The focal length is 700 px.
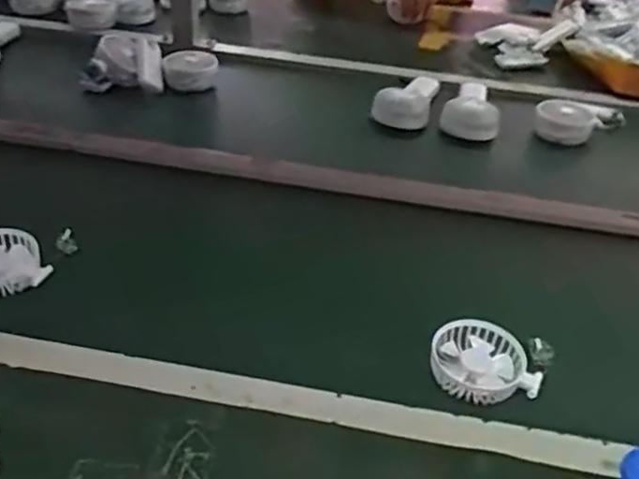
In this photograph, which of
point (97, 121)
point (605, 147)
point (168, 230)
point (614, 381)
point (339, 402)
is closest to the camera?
point (339, 402)

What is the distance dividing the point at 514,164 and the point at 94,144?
62.0 centimetres

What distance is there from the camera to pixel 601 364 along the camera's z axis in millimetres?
710

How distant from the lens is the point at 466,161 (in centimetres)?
108.1

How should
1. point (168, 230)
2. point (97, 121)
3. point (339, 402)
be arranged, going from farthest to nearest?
1. point (97, 121)
2. point (168, 230)
3. point (339, 402)

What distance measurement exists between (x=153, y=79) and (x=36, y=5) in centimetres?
41.2

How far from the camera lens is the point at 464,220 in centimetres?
88.4

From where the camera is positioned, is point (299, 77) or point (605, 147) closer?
point (605, 147)

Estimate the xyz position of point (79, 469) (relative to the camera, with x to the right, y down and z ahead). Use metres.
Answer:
(-0.193, 0.185, 0.565)

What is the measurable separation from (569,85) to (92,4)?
87.4 cm

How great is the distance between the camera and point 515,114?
1.11 m

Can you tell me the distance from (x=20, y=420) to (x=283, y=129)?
2.193 feet

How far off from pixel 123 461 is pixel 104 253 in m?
0.46

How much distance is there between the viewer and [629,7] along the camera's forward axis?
139.0 centimetres

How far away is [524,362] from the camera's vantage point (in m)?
0.68

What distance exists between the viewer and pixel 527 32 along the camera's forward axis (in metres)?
1.37

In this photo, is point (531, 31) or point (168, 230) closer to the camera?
point (168, 230)

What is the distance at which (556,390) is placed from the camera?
0.70m

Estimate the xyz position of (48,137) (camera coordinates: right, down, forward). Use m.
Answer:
(-0.381, -0.143, 0.983)

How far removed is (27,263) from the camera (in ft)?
2.47

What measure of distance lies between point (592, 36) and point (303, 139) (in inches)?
24.00

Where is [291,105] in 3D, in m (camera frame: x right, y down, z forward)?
(-0.047, -0.225, 1.175)

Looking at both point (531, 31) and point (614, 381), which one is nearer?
point (614, 381)
